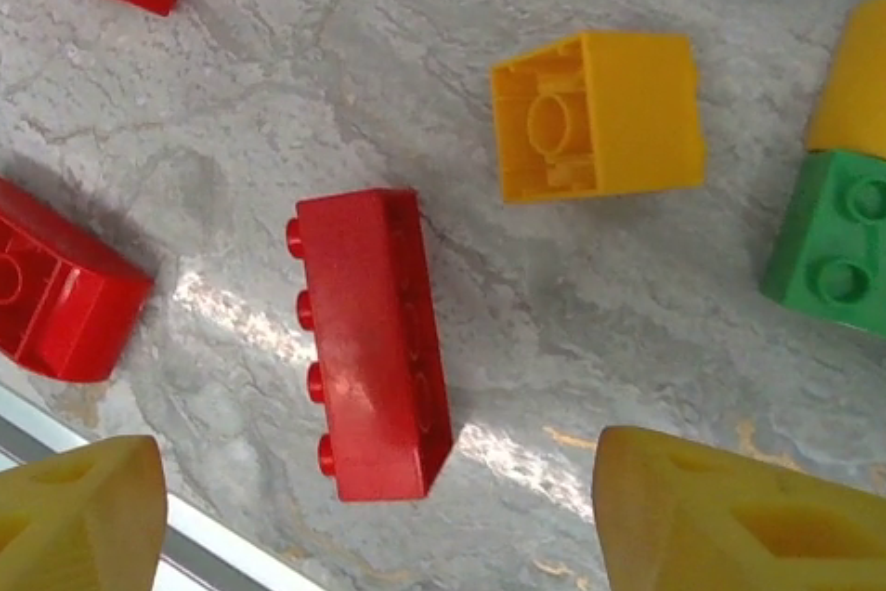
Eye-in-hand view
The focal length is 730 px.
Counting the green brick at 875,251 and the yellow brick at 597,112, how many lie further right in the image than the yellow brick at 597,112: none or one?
One.
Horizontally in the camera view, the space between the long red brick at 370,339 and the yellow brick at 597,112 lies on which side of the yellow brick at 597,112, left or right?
Left.
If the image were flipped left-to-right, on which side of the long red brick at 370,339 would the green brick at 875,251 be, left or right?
Left.
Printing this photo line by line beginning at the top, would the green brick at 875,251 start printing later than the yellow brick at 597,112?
Yes.
